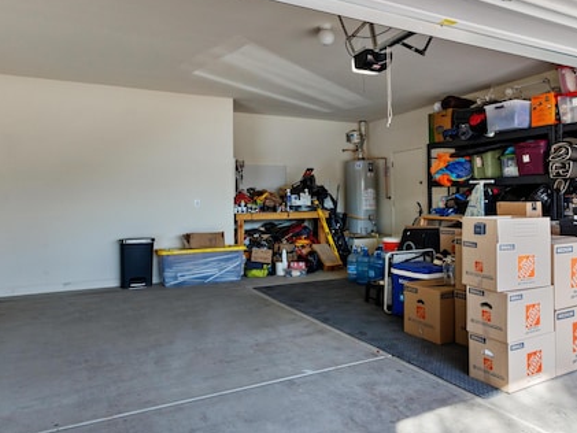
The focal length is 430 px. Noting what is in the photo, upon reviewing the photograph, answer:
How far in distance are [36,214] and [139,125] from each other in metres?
1.73

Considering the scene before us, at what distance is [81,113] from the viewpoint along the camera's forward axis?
5952mm

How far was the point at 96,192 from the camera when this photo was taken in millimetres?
6026

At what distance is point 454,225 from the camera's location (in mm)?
5486

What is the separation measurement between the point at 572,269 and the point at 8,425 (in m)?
3.32

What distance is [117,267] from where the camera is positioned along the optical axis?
6.11 m

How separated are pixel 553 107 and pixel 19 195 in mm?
6348

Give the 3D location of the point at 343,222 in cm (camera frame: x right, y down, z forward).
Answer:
(104, 12, 797)

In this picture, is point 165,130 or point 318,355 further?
point 165,130

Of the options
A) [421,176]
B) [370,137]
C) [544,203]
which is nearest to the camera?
[544,203]

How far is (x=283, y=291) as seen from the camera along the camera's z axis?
18.0 feet

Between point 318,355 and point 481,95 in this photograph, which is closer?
point 318,355

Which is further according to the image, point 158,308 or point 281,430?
point 158,308

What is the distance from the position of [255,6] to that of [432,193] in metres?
4.13

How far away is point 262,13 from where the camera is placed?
365cm

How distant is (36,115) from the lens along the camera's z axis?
18.9ft

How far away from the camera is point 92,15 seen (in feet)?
12.6

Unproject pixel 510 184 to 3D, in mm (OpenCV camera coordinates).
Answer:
(2677, -388, 5020)

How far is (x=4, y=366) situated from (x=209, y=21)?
3099mm

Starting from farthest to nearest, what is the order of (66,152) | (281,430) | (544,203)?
1. (66,152)
2. (544,203)
3. (281,430)

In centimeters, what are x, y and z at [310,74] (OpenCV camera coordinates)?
(29, -175, 541)

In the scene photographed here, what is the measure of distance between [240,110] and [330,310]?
4.25 meters

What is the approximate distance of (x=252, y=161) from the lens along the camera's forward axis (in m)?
7.71
